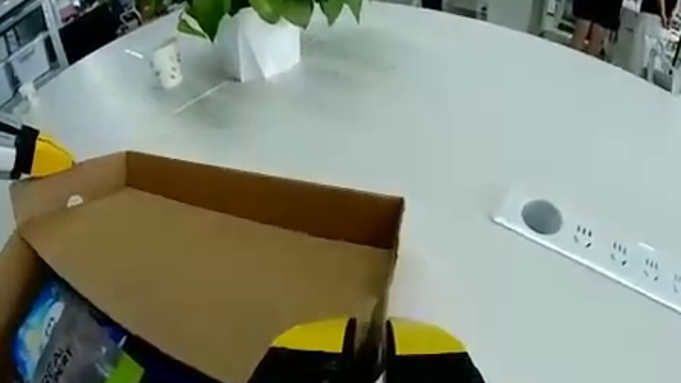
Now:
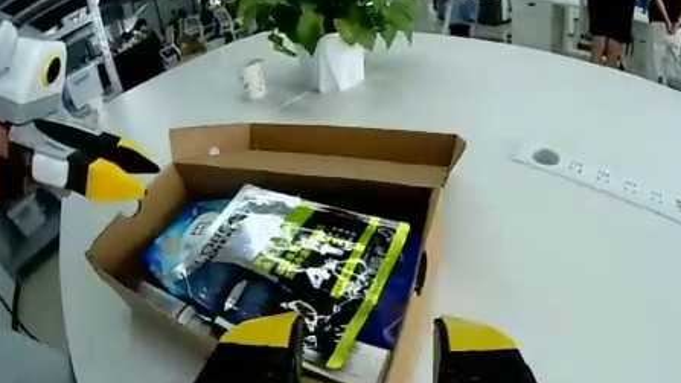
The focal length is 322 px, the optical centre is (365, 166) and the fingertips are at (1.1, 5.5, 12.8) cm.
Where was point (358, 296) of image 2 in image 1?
out of view
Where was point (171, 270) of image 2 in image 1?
[34, 376]
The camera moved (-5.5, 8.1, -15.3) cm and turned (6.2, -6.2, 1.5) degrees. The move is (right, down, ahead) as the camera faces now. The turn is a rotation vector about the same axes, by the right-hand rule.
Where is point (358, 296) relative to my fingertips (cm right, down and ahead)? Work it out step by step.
Match in image 1: out of view, so can't triangulate
Estimated depth ≈ 18.6 cm
Right of the camera ≈ -0.4 cm
Down from the camera ≈ 8.0 cm
Offset = (right, down, depth) - fingertips = (-0.4, 8.0, 18.6) - (1.1, 5.5, 12.8) = (-1.5, 2.5, 5.8) cm
Between the fingers? no
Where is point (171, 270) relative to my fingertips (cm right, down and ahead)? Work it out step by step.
Match in image 1: (34, 376)
Lens distortion: too large to triangulate
Estimated depth ≈ 26.1 cm
Right of the camera ≈ -19.0 cm
Down from the camera ≈ 10.2 cm
Offset = (right, down, depth) - fingertips = (-19.0, 10.2, 26.1) - (1.1, 5.5, 12.8) = (-20.1, 4.7, 13.3) cm
Between the fingers? no
